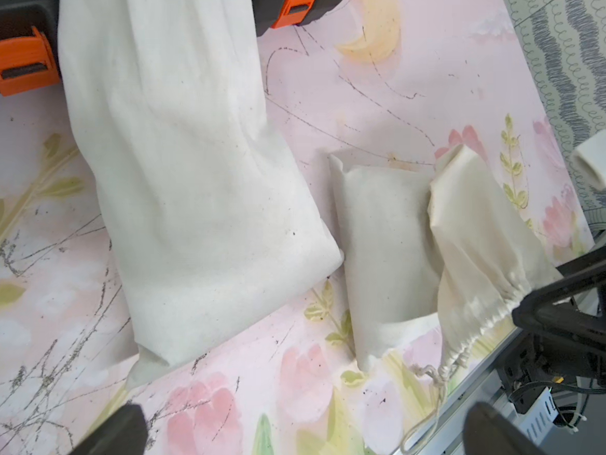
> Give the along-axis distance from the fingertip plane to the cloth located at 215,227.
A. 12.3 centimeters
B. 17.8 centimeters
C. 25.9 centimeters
A
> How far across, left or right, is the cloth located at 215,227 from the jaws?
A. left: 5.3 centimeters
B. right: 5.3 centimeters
A
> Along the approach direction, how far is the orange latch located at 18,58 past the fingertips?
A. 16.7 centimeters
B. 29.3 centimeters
A
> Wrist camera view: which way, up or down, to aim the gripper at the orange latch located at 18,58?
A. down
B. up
B
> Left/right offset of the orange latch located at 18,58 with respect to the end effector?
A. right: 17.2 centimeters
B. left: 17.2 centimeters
B
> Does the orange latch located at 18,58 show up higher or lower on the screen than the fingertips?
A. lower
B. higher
B
